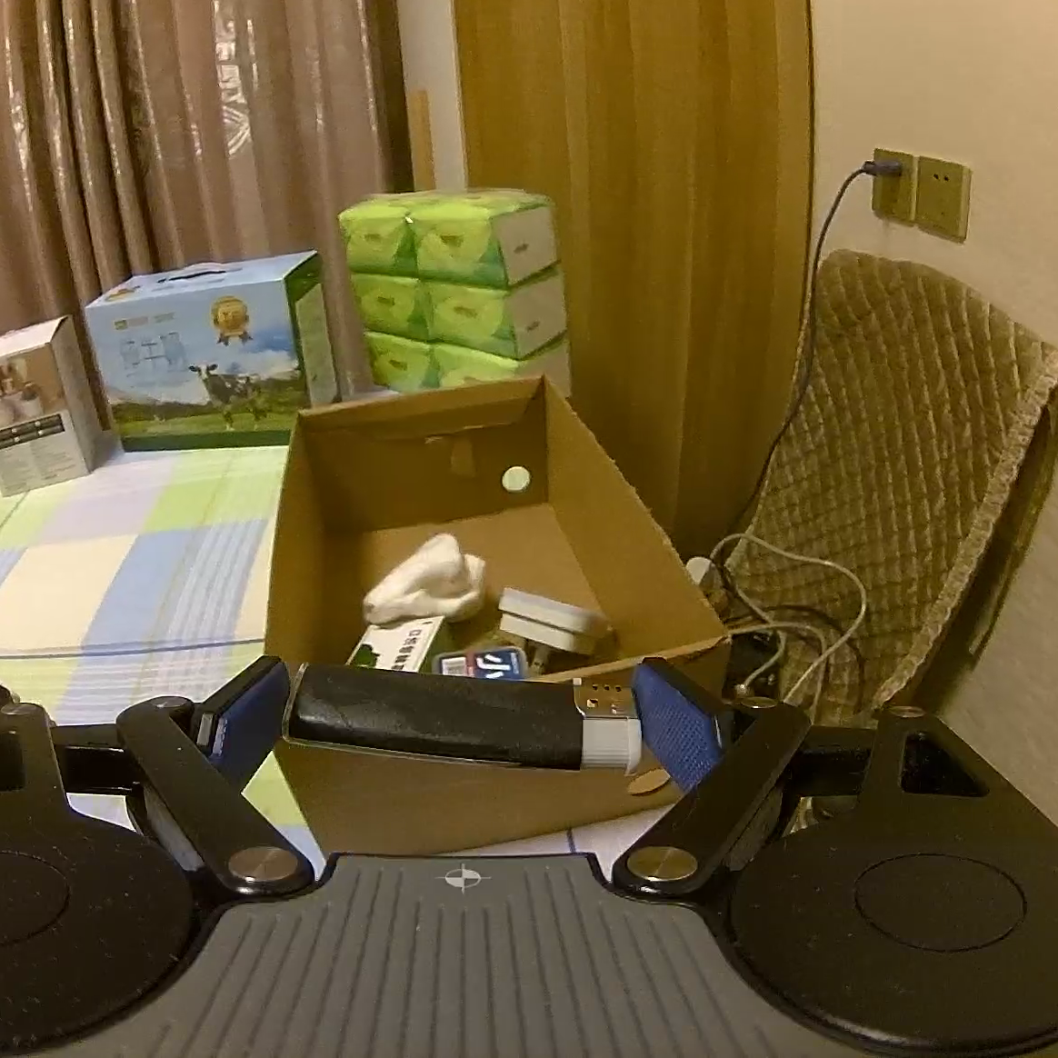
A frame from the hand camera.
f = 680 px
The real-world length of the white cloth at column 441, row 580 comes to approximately 7.3 centimetres.
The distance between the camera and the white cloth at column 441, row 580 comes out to 46.1 centimetres.
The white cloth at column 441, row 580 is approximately 5.0 centimetres in width.
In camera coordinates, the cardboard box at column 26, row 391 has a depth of 68.3 centimetres.
